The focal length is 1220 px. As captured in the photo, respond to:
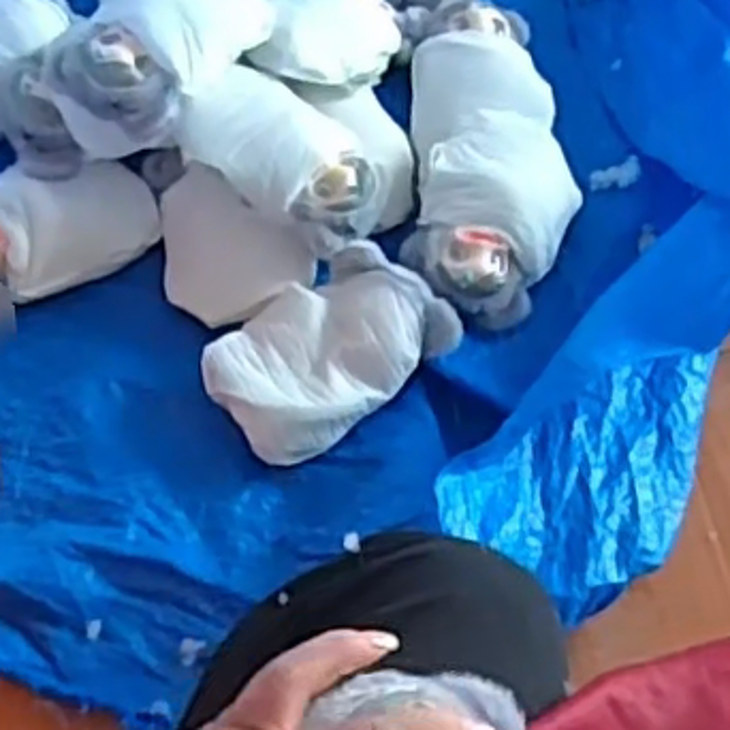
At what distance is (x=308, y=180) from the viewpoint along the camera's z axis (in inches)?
36.00

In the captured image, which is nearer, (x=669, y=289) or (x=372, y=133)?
(x=669, y=289)

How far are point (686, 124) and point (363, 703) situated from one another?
0.723 m

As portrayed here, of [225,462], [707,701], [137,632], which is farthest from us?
[225,462]

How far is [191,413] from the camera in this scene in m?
0.926

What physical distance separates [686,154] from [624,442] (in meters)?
0.273

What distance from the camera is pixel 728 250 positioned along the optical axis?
0.892 meters

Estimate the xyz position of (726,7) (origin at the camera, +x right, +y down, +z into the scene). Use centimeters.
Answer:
(31.8, -31.4, 105.5)

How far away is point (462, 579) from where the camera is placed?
0.557 metres

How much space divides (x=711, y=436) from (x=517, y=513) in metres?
0.208

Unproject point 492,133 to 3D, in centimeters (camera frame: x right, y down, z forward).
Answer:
(10.6, -19.3, 100.3)

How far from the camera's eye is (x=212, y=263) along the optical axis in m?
0.962

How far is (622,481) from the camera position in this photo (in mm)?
865

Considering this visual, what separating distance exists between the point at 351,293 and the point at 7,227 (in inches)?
10.58

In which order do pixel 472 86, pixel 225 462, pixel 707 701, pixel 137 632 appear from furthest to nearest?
1. pixel 472 86
2. pixel 225 462
3. pixel 137 632
4. pixel 707 701

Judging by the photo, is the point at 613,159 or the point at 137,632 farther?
the point at 613,159

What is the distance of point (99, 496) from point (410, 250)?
0.305 meters

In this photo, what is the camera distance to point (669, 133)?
1.034m

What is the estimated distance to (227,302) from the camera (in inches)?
37.68

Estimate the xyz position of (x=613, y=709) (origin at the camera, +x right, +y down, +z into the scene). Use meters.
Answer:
(0.107, 0.148, 0.531)

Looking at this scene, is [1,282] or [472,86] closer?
[1,282]

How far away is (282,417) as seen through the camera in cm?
87.0

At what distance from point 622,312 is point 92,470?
0.405m
